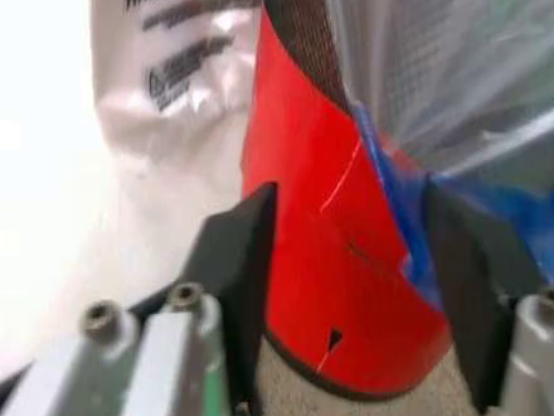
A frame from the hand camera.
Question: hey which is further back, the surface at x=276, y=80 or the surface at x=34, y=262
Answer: The surface at x=34, y=262

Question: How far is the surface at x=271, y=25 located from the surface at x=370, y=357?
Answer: Around 15.2cm

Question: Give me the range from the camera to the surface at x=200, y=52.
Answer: Around 43.9cm

